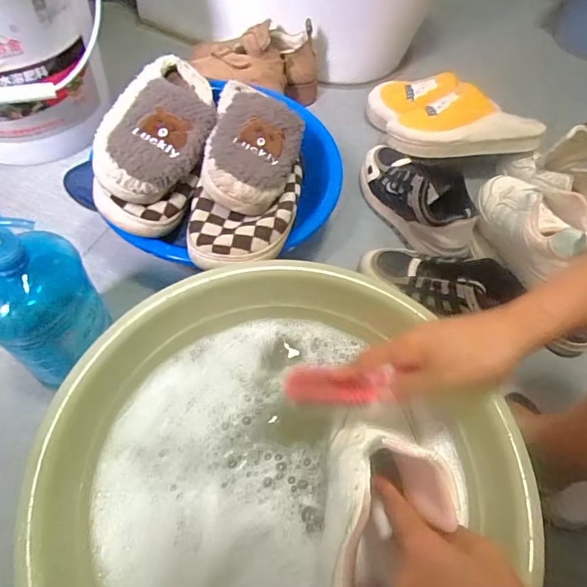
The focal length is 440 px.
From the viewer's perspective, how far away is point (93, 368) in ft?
1.296

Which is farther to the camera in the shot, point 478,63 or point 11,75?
point 478,63

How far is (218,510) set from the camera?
1.332 feet

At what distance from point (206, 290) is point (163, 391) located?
11.4 cm

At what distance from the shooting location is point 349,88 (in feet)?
2.839

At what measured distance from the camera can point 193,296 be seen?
441mm

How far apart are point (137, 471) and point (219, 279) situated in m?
0.199

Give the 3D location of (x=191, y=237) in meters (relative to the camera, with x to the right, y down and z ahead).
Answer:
(-0.117, -0.065, 0.508)

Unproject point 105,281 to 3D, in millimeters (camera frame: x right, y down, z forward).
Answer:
(-262, -16, 615)

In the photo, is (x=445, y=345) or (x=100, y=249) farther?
(x=100, y=249)

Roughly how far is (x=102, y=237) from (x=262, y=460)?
435 mm

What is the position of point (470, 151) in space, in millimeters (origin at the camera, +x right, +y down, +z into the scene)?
(287, -230, 715)

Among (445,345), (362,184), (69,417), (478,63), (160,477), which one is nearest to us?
(445,345)

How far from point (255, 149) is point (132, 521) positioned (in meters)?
0.412

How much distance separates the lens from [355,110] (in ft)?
2.758

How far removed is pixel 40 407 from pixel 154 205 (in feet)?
0.921

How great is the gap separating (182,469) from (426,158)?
58.4 cm

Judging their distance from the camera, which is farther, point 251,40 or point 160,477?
point 251,40

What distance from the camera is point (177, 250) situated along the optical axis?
1.773ft

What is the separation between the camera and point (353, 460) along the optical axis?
1.246 feet

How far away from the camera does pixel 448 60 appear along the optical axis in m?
1.013

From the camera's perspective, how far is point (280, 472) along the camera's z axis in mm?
425

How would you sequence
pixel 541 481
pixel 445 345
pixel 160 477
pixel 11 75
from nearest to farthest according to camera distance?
1. pixel 445 345
2. pixel 160 477
3. pixel 541 481
4. pixel 11 75
